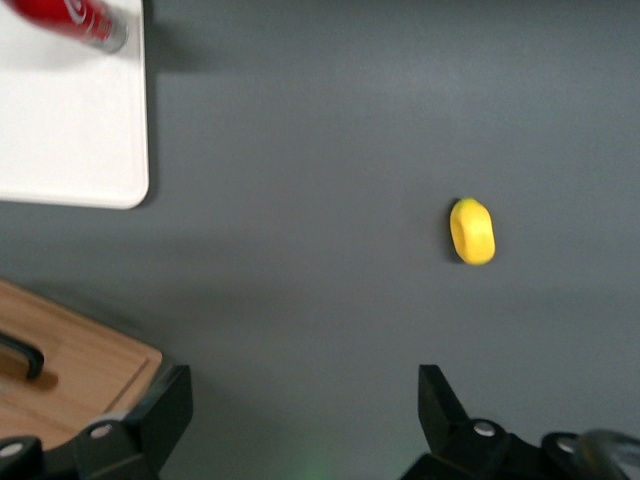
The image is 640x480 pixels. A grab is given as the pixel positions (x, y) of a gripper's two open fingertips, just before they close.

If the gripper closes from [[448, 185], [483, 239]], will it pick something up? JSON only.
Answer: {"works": false, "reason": "finger_hits_object"}

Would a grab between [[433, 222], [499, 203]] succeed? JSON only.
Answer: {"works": true}

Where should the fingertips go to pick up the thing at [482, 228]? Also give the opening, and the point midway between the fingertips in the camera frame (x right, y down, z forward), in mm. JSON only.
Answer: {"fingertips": [[443, 227], [494, 232]], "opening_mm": 68, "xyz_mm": [183, -13, 487]}

